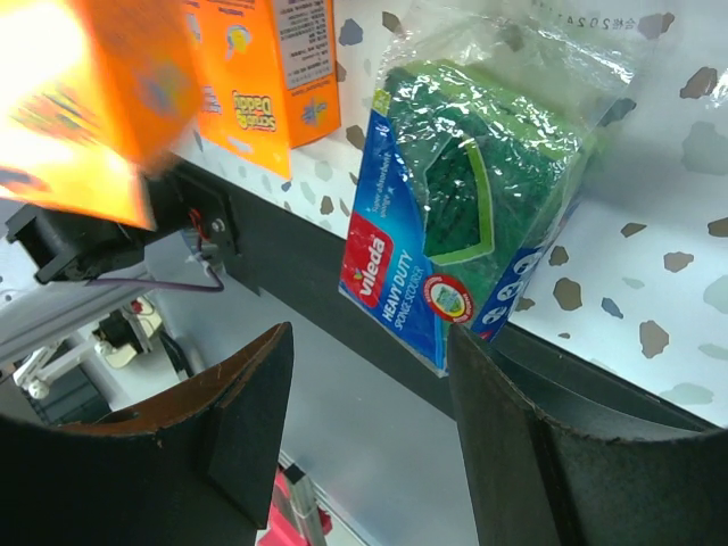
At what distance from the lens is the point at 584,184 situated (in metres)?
0.186

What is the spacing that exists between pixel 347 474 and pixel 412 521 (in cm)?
11.4

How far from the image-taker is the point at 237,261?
1.556 feet

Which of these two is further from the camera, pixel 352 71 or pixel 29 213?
pixel 29 213

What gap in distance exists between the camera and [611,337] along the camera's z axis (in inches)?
8.42

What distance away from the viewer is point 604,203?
0.608 ft

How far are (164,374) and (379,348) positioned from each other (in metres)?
2.924

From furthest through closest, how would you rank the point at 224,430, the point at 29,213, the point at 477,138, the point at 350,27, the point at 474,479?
the point at 29,213 → the point at 350,27 → the point at 477,138 → the point at 474,479 → the point at 224,430

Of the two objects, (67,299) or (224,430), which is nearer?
(224,430)

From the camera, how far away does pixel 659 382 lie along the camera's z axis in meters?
0.209

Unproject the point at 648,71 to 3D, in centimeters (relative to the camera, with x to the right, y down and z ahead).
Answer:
(9.5, -7.2, 15.3)

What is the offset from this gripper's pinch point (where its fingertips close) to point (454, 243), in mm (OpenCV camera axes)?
(32, -32, 22)

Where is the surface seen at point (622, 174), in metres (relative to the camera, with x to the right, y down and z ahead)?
(0.099, -0.042, 0.175)

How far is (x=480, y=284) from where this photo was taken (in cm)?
17.4

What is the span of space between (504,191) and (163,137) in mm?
109

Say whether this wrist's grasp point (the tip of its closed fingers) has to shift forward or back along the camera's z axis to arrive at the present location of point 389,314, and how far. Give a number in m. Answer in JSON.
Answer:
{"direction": "forward", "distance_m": 0.077}

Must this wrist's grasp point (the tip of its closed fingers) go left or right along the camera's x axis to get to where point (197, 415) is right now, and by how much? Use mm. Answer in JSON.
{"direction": "left", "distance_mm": 28}

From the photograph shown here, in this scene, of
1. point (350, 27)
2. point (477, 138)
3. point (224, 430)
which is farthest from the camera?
point (350, 27)

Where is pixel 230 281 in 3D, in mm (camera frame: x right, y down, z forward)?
(-167, 2, 524)

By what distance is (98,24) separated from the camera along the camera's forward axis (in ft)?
0.365

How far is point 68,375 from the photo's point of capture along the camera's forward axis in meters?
2.787

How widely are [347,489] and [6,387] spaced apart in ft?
3.091

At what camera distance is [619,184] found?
177 mm

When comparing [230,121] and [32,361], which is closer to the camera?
[230,121]

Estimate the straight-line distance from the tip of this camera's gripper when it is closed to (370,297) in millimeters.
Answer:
80

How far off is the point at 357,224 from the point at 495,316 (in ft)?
0.241

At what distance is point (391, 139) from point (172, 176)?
364 millimetres
